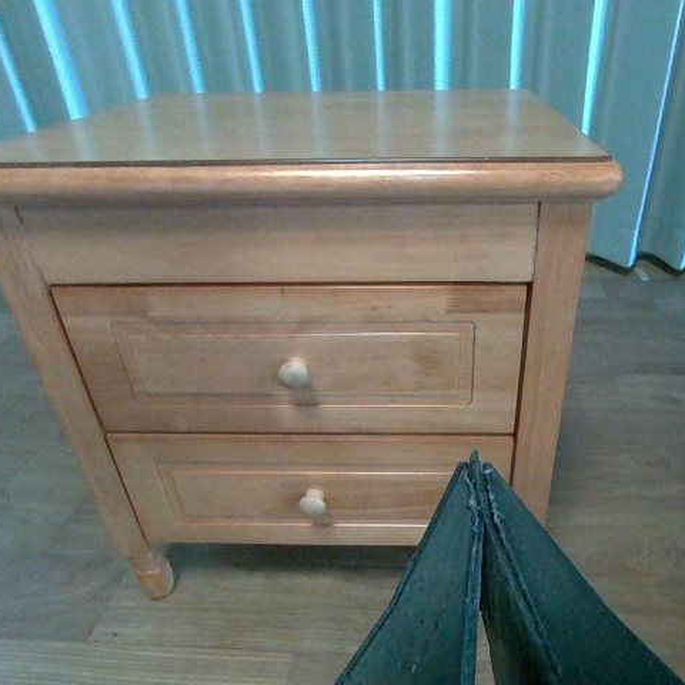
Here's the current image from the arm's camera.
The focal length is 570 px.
Input: What is the true length of the drawer @ column 421, row 357, not its size in pixels? Measure in millimeters.
Output: 371 mm.
Input: which is deeper the pale knob @ column 314, row 505 or the drawer @ column 421, row 357
Output: The pale knob.
Input: How far is the drawer @ column 421, row 357 to the pale knob @ column 314, row 505? Measure in millimeters.
Output: 189 mm.
